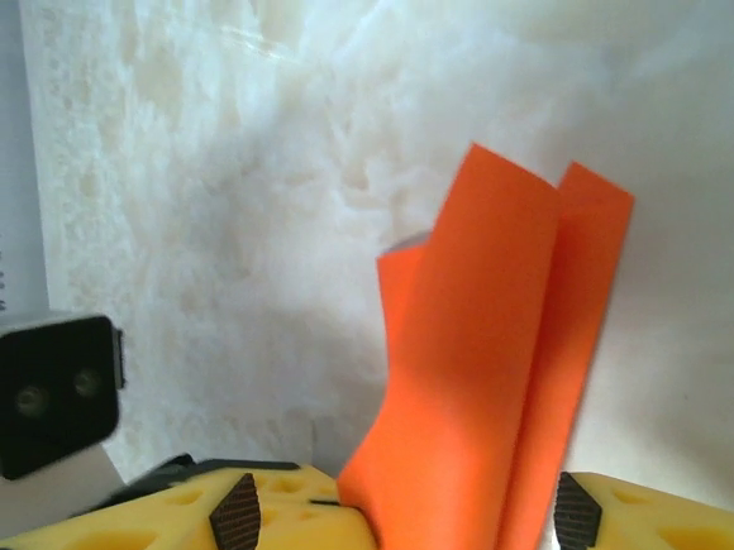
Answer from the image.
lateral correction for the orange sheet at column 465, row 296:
right
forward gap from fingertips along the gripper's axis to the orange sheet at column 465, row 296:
0.03 m
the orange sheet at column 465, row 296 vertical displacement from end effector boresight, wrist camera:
0.03 m up
